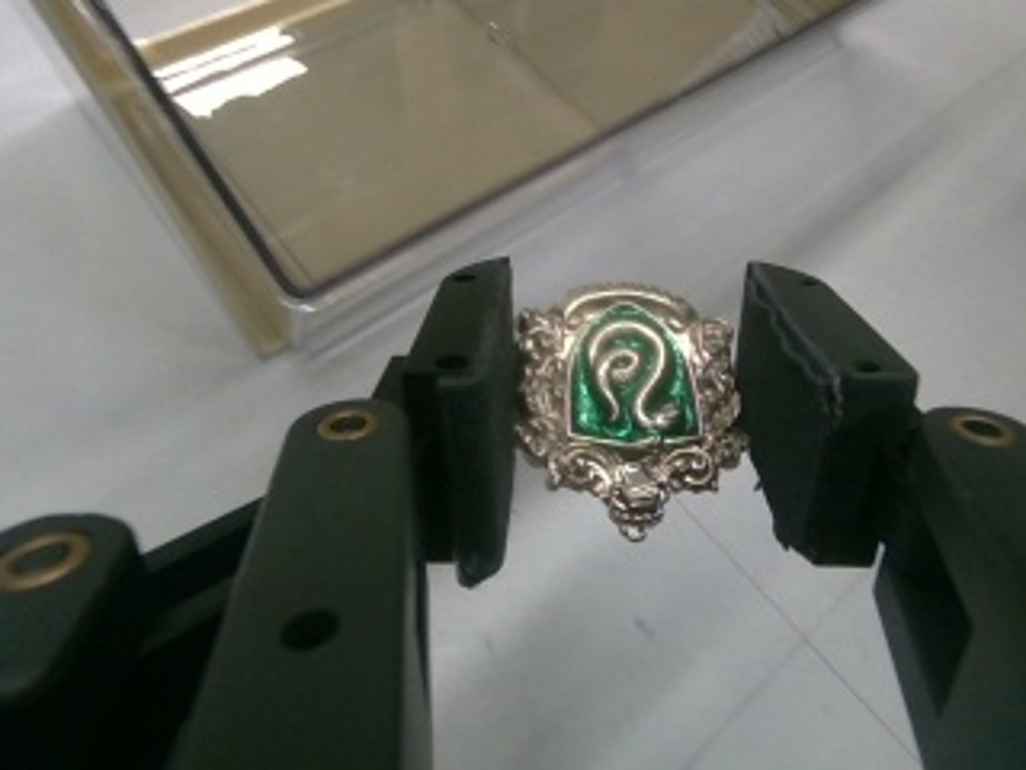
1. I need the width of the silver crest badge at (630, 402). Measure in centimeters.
2.9 cm
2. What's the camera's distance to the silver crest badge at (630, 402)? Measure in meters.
0.087 m
